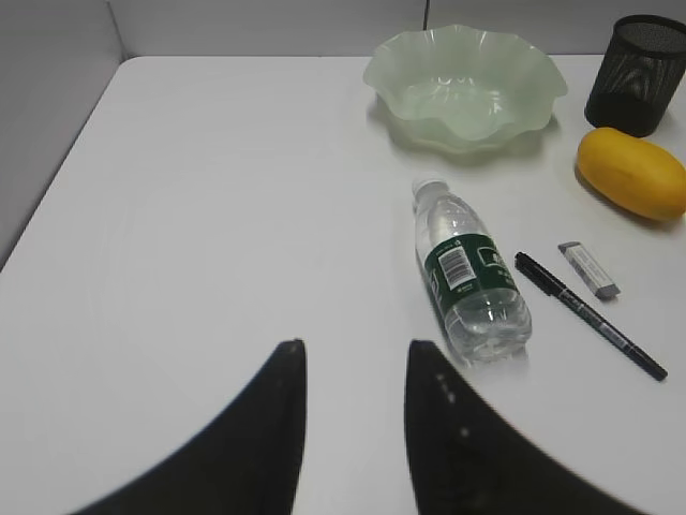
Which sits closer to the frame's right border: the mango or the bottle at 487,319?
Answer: The mango
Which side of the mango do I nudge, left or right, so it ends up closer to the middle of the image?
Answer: Right
